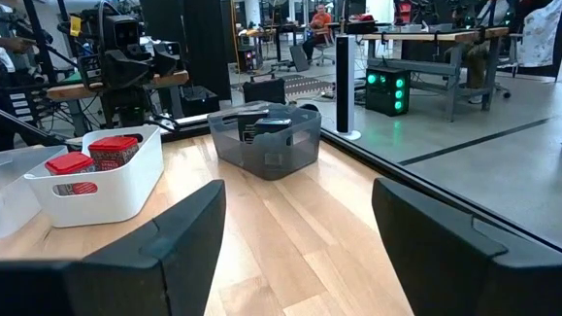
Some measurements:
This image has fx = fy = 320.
[request] Would the black box near x=388, y=81 turn out narrow enough for fingers spreading to 30 inches?
A: No
B: Yes
[reply] B
[request] State whether the black box near x=388, y=81 lies to the right or left of the red box near x=115, y=149 as seen in the image.
A: left
B: right
[reply] B
[request] From the camera's point of view, does the red box near x=115, y=149 need to move closer or farther to get to the black box near x=388, y=81?
A: farther
B: closer
[reply] A
